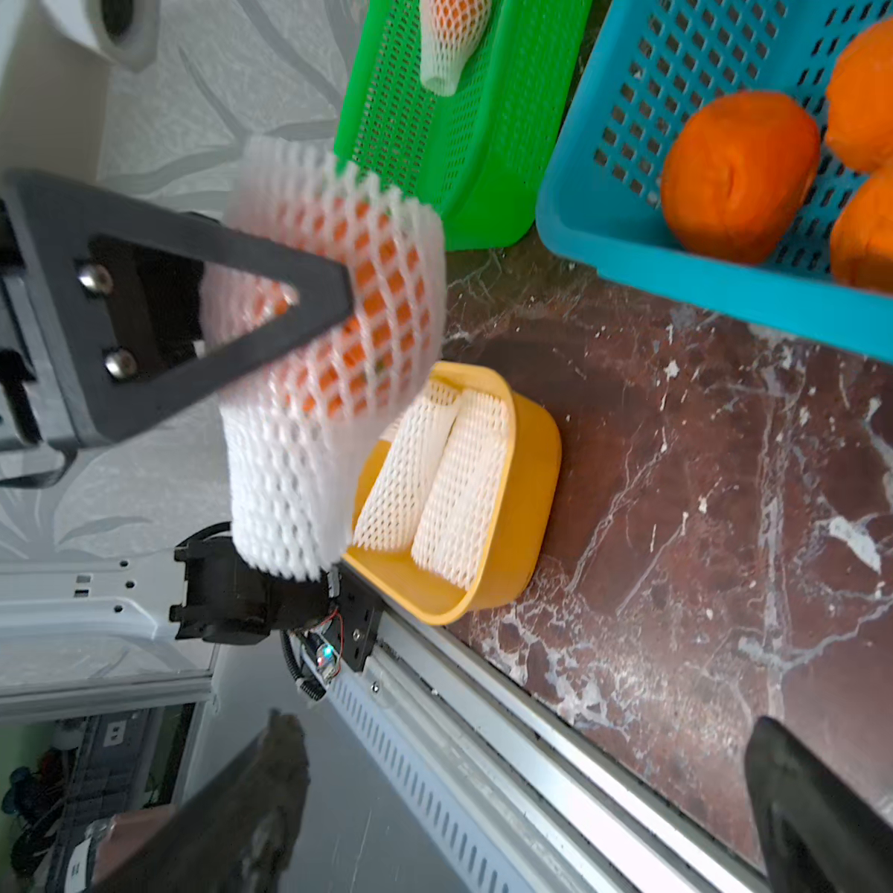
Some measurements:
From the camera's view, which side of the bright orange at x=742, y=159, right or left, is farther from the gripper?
right
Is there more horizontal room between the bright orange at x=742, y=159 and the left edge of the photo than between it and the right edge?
yes
